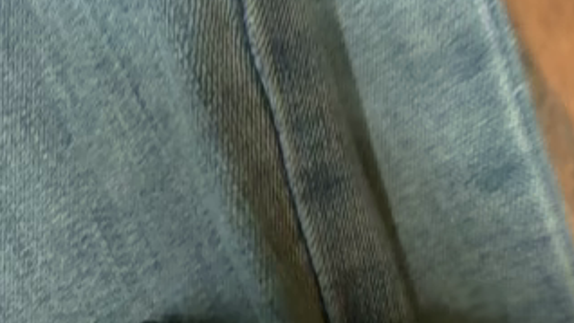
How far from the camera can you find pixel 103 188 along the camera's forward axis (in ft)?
0.342

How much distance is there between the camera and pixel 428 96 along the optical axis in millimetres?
106

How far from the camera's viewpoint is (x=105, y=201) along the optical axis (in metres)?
0.104

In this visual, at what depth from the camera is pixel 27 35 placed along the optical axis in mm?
103

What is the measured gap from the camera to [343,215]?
10.6 centimetres

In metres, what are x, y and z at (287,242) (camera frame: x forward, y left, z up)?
(0.106, 0.000, -0.014)

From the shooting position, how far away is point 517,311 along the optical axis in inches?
4.26

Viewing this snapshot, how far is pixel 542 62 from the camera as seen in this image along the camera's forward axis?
107 millimetres

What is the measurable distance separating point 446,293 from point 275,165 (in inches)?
1.53

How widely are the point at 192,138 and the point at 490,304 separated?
6.2 centimetres

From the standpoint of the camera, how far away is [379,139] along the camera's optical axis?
0.106 m

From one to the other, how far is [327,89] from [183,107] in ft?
0.086

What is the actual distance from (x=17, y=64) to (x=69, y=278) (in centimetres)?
4.0

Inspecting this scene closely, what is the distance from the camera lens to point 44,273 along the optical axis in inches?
4.11

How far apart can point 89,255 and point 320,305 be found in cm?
4.2

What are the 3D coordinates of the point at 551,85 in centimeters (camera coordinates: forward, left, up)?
(10.7, -4.8, 1.4)

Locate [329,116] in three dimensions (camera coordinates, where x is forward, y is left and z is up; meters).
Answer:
(0.106, -0.008, 0.008)
